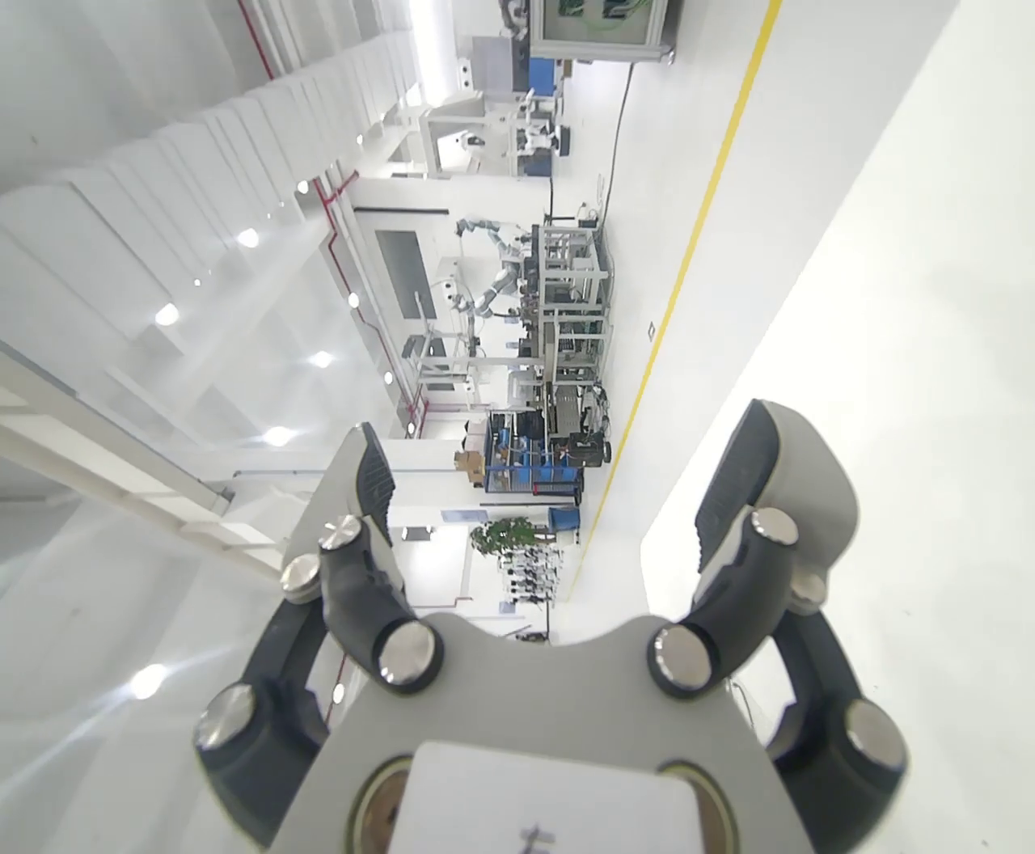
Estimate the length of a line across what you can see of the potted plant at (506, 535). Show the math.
True size ≈ 105.2 cm
Edges: (472, 544), (534, 528)
Size in the image = √((534 - 472)² + (544 - 528)²) = 64 px
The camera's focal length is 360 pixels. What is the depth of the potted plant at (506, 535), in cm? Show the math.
Depth = focal length · true size / size in the image = 360 · 105.2 / 64 = 591.8 cm
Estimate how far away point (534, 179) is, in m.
5.84
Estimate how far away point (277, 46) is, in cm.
401.2
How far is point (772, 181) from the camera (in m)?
1.37
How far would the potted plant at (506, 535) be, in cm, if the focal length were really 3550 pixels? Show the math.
Depth = focal length · true size / size in the image = 3550 · 105.2 / 64 = 5835.3 cm
